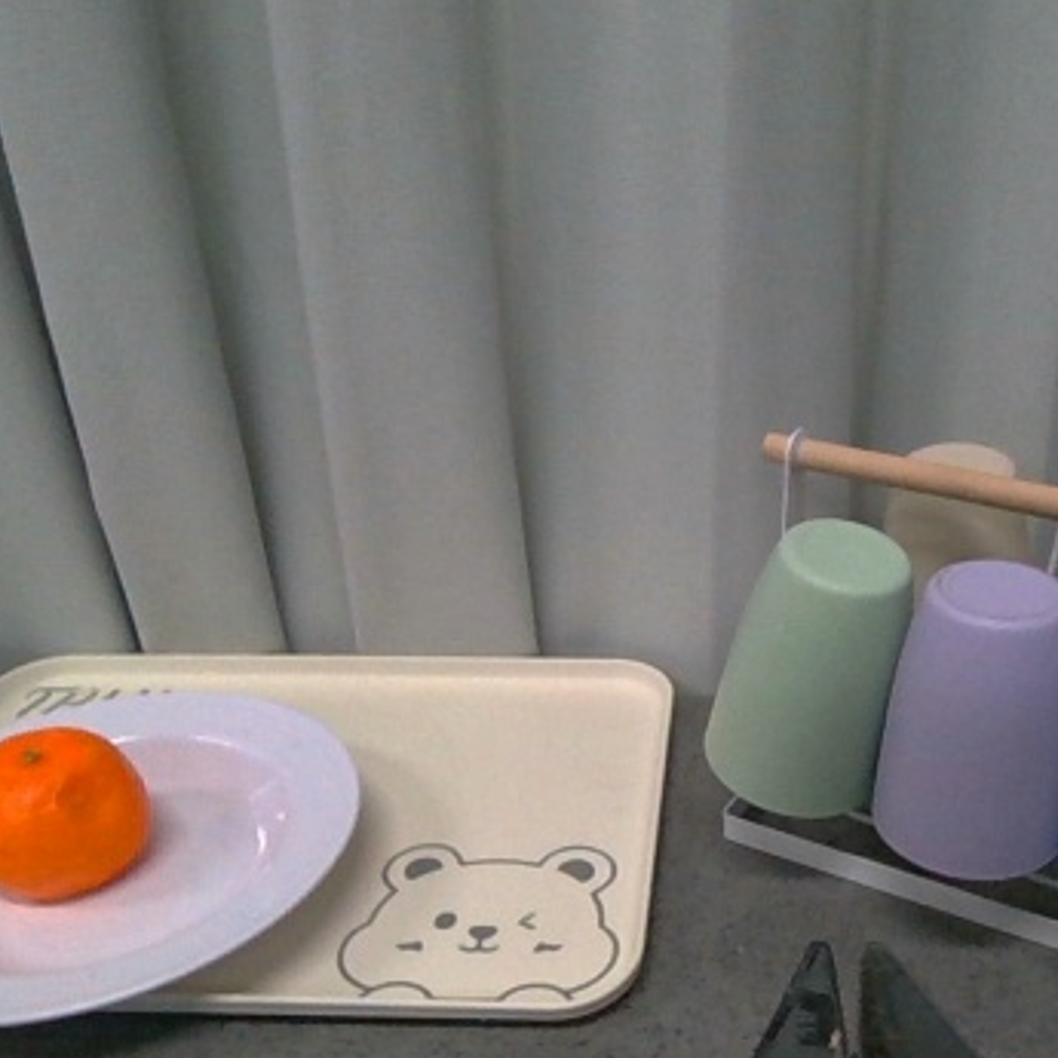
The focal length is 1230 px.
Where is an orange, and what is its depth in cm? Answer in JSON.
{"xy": [50, 808], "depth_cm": 50.1}
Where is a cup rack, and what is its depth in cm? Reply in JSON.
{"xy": [1038, 906], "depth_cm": 50.8}
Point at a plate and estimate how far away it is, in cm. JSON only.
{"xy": [256, 789], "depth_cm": 58.5}
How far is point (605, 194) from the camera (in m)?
0.563
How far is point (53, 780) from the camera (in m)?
0.507
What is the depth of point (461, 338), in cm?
58.7
